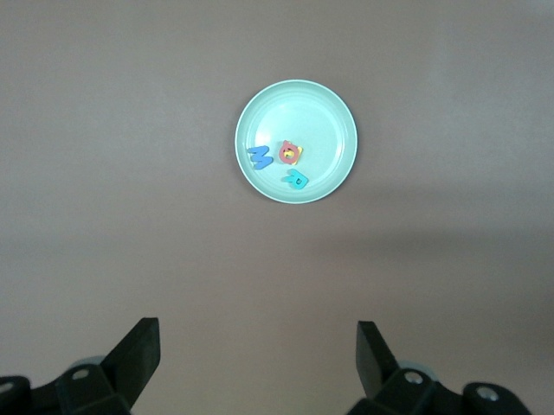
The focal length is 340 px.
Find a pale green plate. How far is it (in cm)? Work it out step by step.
Location: (320, 113)
Edges: (296, 79), (296, 203)
Apparent size = 203 - 79 = 124 px
Physical size ≈ 20.0 cm
Depth = focal length × physical size / apparent size = 340 × 20.0 / 124 = 54.8 cm
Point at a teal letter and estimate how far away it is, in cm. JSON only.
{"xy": [296, 180], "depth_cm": 56.9}
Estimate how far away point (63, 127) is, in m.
0.574
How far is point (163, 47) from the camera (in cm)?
55.2
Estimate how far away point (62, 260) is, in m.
0.611
